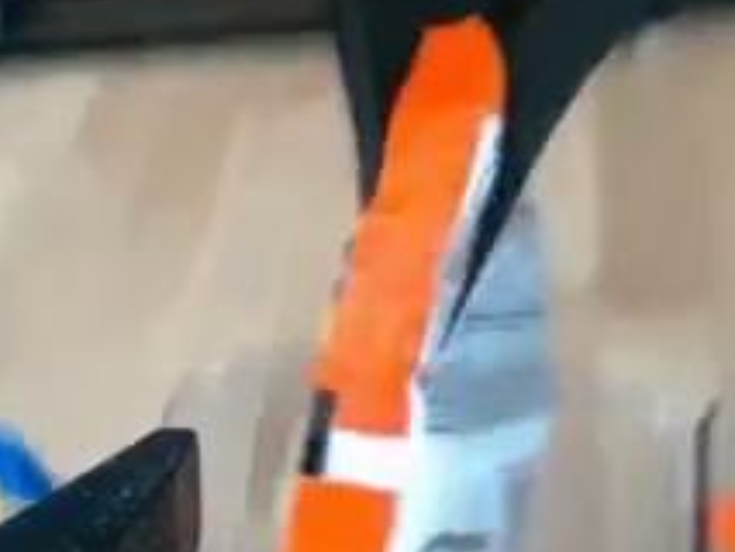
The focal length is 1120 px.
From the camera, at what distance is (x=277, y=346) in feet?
1.610

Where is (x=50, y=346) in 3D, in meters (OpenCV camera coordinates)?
(-0.147, 0.033, 0.516)

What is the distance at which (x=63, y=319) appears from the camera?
1.728 feet

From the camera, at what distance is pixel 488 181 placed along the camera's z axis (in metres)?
0.188

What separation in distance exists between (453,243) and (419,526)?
0.046 metres

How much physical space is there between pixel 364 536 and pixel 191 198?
0.409 metres

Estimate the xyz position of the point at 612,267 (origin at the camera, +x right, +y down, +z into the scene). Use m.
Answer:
(0.106, -0.004, 0.487)

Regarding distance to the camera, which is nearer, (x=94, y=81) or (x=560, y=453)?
(x=560, y=453)

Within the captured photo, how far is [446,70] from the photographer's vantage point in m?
0.188

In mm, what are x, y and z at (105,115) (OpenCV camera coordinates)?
(-147, -90, 628)

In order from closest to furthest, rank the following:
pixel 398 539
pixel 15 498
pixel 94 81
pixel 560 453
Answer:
pixel 398 539 < pixel 15 498 < pixel 560 453 < pixel 94 81

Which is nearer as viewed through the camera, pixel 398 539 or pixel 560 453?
pixel 398 539

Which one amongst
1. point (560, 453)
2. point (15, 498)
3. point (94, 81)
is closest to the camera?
point (15, 498)

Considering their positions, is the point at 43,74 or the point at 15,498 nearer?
the point at 15,498

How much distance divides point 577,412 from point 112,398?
0.200 m

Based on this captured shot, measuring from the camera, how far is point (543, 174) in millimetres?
532

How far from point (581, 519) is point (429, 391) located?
252mm

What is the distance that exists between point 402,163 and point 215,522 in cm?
28.2

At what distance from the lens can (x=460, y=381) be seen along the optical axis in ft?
0.599

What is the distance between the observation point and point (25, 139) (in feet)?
2.055

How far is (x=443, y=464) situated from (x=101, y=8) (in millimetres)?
561

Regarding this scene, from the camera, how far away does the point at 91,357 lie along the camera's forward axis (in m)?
0.508

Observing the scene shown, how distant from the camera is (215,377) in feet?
1.592
